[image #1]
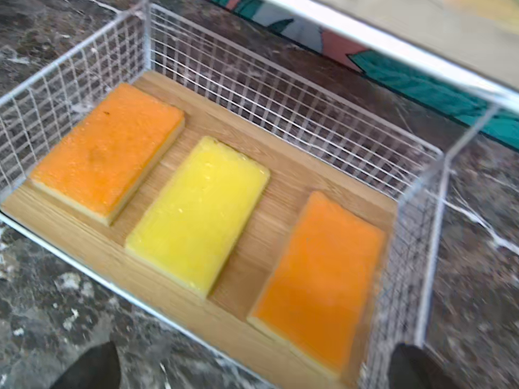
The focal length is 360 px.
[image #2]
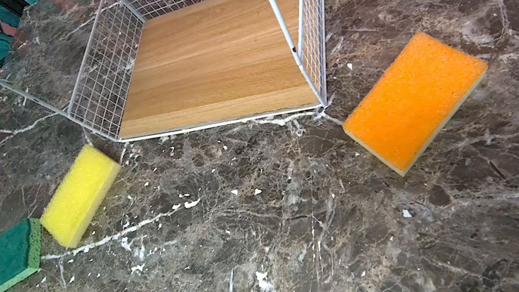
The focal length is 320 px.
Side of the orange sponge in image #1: left.
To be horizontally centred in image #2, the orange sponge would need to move left.
